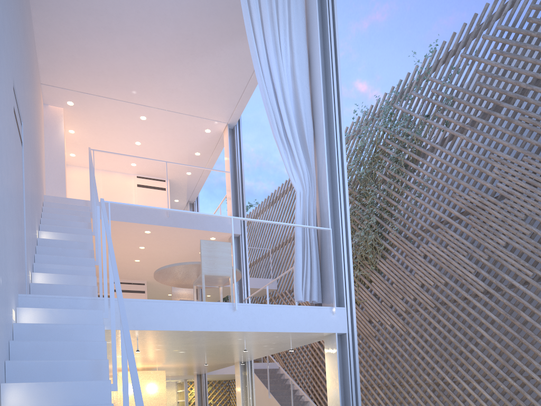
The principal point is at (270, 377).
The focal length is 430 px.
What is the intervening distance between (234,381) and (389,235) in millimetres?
4378

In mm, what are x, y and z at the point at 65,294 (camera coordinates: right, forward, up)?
(-1220, 2584, 494)

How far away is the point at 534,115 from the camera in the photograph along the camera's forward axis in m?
3.39

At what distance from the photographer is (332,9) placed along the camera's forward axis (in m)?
2.91

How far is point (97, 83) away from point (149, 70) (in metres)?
0.52

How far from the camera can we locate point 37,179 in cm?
322

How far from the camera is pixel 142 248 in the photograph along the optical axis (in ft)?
15.7

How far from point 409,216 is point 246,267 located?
1.80 meters

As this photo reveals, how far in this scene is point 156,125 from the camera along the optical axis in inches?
178

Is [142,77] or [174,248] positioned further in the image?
[174,248]

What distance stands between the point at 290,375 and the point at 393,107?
11.8 feet

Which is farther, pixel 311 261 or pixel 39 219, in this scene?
pixel 39 219

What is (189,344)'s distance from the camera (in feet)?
9.69

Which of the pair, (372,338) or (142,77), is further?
(372,338)

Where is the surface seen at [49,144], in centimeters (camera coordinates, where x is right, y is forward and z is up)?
(-209, 412, 222)

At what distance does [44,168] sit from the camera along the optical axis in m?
4.01

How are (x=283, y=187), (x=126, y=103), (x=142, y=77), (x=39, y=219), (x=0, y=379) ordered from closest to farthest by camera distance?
(x=0, y=379), (x=39, y=219), (x=142, y=77), (x=126, y=103), (x=283, y=187)

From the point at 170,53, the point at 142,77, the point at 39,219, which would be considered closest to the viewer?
the point at 39,219

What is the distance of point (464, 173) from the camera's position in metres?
3.93

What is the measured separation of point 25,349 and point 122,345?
2.39 feet

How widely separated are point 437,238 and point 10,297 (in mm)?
3818

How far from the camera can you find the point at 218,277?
104 inches

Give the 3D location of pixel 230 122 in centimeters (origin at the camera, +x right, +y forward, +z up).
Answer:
(-42, 454, 267)
